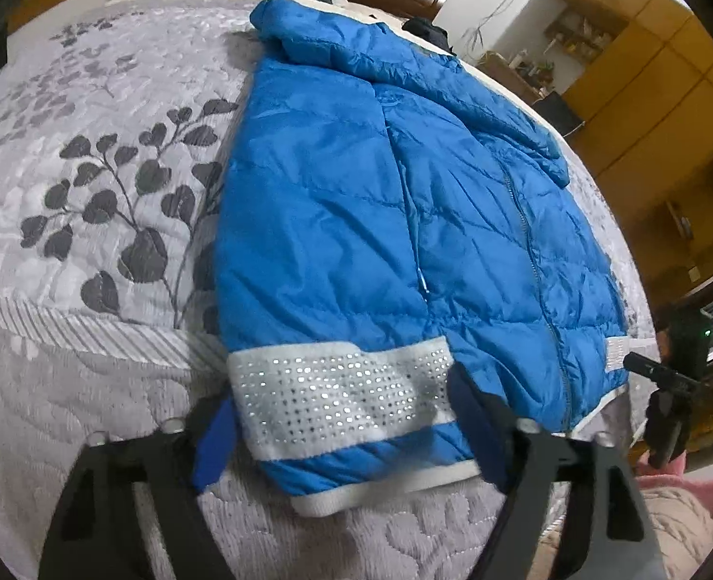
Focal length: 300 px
Question: Which would the camera see as farther away: the spot at (339, 479) or the spot at (310, 113)?
Answer: In this photo, of the spot at (339, 479) and the spot at (310, 113), the more distant one is the spot at (310, 113).

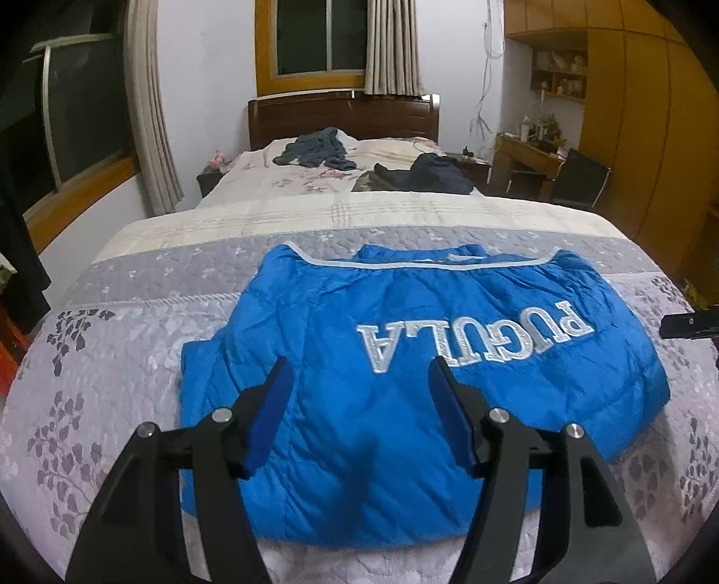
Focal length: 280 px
Question: Which would the camera see as farther away: the spot at (469, 406) or the spot at (439, 103)?
Answer: In this photo, of the spot at (469, 406) and the spot at (439, 103), the more distant one is the spot at (439, 103).

